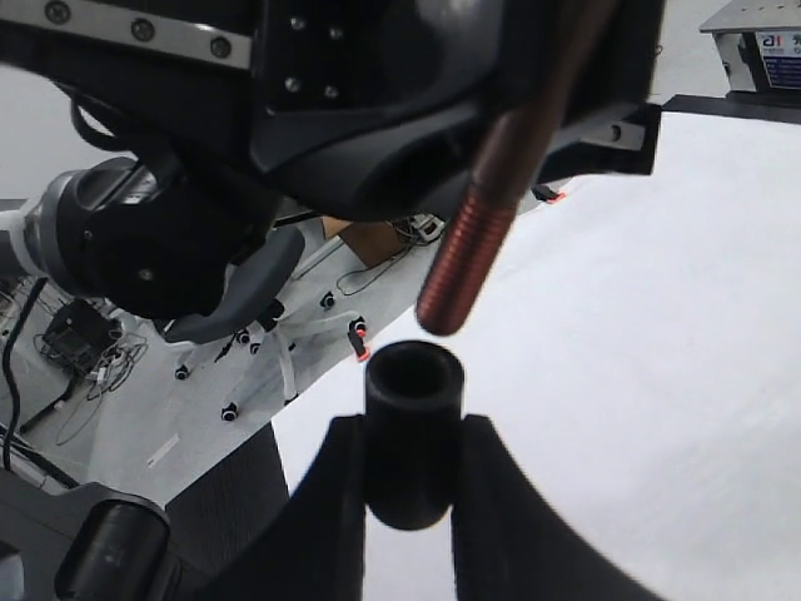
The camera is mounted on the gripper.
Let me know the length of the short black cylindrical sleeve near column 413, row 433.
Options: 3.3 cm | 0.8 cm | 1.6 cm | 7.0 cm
3.3 cm
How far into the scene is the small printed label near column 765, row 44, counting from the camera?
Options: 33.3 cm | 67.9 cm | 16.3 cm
67.9 cm
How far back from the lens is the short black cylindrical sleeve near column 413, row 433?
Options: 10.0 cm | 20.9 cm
10.0 cm
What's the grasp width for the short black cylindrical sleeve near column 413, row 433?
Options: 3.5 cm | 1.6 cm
1.6 cm
